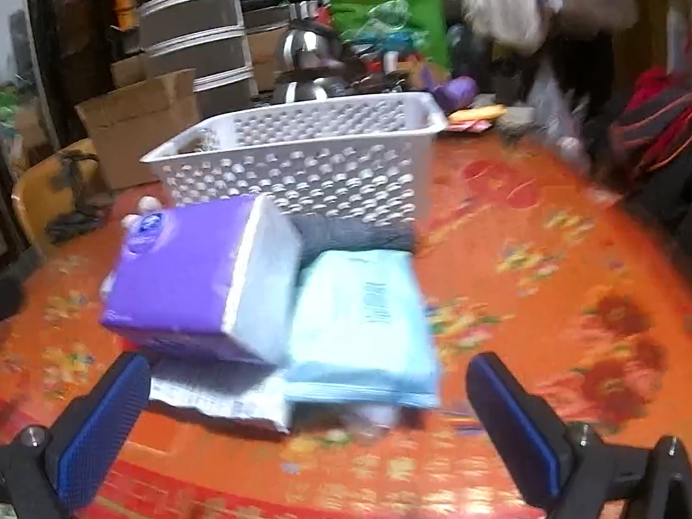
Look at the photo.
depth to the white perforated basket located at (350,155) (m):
0.310
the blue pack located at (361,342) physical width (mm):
85
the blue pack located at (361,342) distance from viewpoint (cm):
20.8
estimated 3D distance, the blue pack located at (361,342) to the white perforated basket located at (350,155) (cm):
16.7
